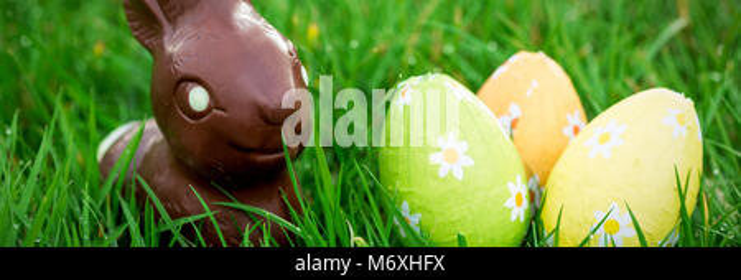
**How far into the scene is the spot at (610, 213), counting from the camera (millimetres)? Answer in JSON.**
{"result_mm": 327}

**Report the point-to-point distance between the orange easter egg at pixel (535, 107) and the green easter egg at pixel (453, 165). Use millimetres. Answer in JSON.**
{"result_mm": 51}

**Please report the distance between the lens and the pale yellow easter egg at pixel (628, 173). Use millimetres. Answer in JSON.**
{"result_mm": 327}

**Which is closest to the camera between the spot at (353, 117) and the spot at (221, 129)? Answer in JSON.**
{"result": "spot at (221, 129)"}

